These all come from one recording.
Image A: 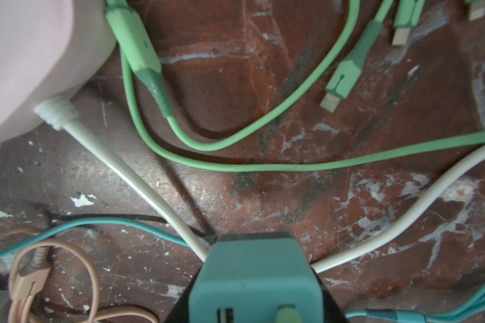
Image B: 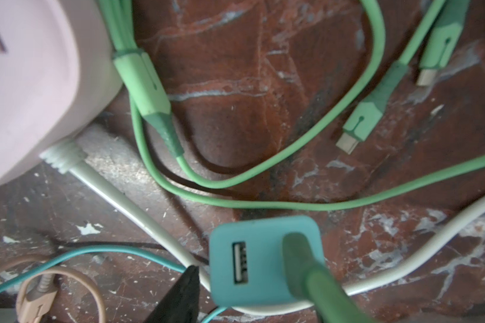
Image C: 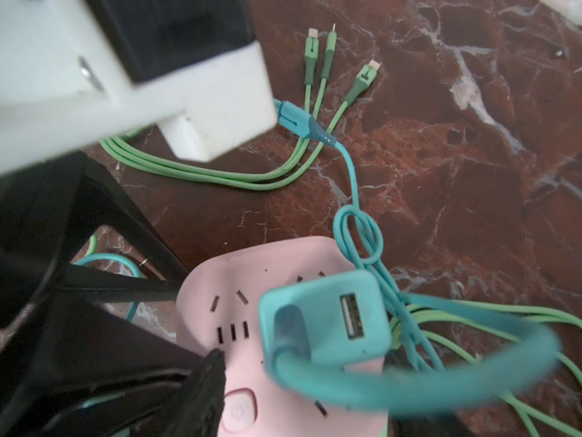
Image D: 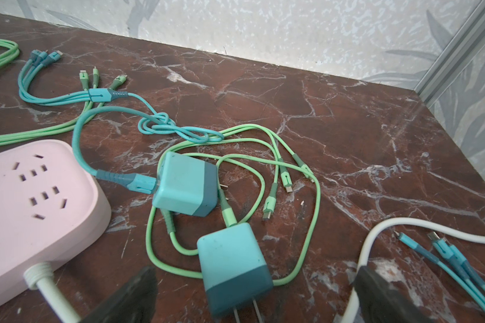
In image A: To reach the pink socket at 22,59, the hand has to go left.
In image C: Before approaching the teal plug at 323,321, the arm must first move 0.8 cm right and 2.7 cm up.
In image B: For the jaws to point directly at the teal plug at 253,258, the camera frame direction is up.
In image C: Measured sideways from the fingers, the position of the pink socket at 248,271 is 2.5 cm left.
